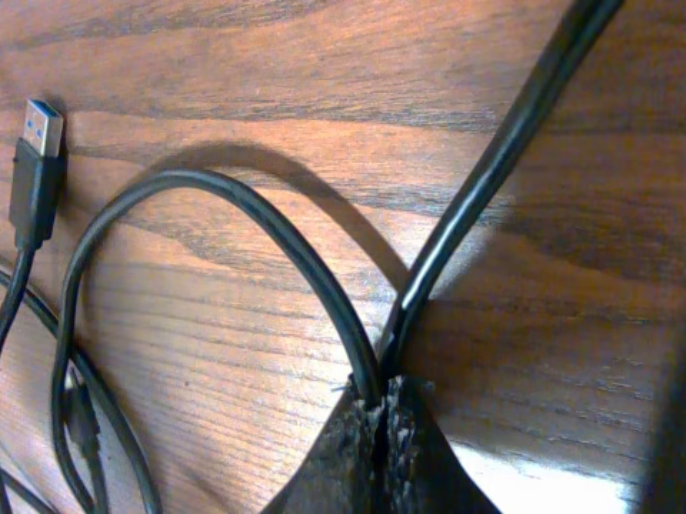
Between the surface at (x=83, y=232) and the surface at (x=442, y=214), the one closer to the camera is the surface at (x=442, y=214).
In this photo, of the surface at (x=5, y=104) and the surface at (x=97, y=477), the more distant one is the surface at (x=97, y=477).
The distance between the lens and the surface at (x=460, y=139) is 0.07 m.
